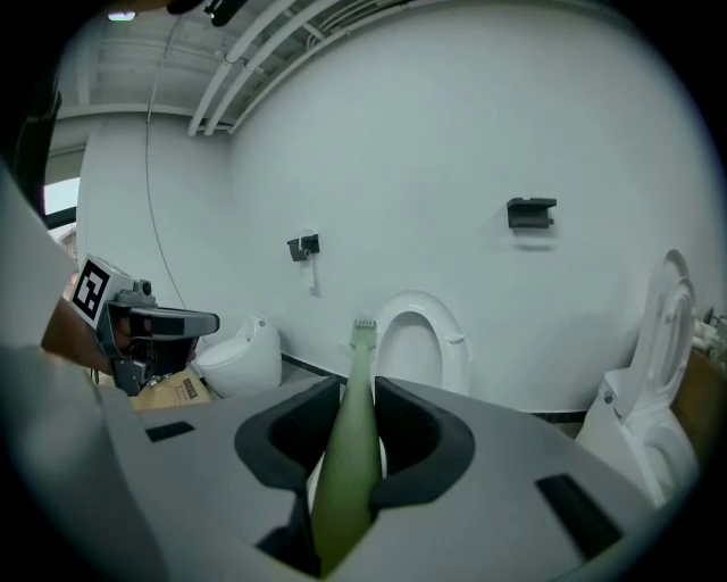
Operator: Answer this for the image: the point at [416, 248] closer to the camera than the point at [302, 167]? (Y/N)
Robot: Y
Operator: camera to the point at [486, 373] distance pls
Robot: ~695 millimetres
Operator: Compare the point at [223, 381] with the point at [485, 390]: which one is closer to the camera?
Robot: the point at [485, 390]
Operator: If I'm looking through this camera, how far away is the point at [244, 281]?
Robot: ~1609 millimetres
